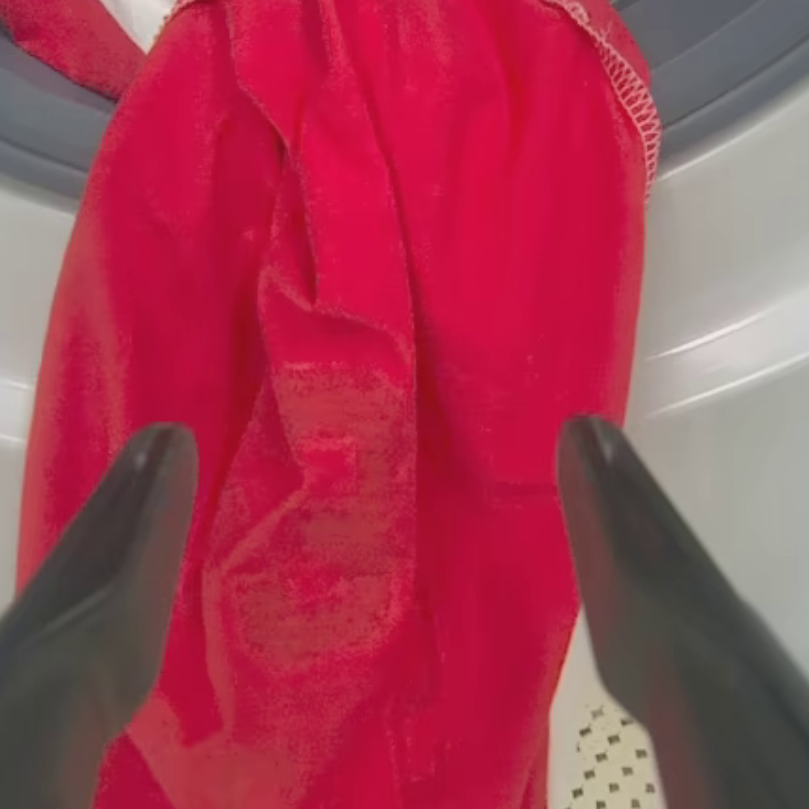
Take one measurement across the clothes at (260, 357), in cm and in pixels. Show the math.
Actual span ≈ 13.6 cm
Edges: (35, 394), (641, 297)
Span in the image = √((641 − 35)² + (394 − 297)²) = 614 px
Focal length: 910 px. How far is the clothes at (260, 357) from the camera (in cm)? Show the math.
Distance from the camera = focal length × actual span / span in the image = 910 × 13.6 / 614 = 20.2 cm
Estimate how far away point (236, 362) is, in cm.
19.9
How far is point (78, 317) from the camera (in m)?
0.198
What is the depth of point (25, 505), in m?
0.210
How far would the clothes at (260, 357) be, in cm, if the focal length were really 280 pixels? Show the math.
Distance from the camera = focal length × actual span / span in the image = 280 × 13.6 / 614 = 6.2 cm
